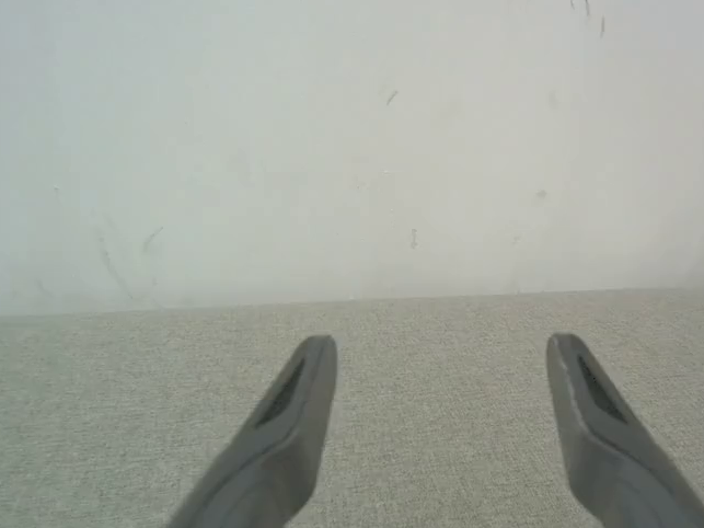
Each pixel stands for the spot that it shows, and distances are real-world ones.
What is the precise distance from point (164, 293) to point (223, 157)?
0.141m

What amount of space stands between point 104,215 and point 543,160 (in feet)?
1.261

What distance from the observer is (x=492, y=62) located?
449mm

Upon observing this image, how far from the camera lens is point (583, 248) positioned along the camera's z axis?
1.799ft

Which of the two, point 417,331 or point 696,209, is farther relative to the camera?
point 696,209

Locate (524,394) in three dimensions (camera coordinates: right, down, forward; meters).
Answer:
(0.092, 0.072, 0.282)

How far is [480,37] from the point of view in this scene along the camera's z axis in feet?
1.438

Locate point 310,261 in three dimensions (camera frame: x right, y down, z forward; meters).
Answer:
(-0.038, -0.001, 0.525)

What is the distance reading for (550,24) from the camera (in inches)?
17.13

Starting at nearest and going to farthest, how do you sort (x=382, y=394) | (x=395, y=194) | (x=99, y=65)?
1. (x=382, y=394)
2. (x=99, y=65)
3. (x=395, y=194)

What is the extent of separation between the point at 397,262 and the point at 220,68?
8.92 inches

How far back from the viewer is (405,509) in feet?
0.711

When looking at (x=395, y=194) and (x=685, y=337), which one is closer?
(x=685, y=337)

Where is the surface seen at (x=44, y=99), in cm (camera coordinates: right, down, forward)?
(-22.2, -12.0, 44.1)

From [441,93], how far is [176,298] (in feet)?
0.985

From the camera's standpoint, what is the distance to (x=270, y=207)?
49.7cm

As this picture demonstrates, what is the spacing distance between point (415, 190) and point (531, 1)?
0.614 ft

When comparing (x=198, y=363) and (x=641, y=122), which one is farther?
(x=641, y=122)

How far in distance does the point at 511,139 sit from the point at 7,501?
1.402 ft

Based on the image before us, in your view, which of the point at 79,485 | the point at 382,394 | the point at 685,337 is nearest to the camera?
the point at 79,485

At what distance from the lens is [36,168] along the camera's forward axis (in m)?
0.465

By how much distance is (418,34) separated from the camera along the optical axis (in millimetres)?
434

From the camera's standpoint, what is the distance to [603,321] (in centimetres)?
35.9
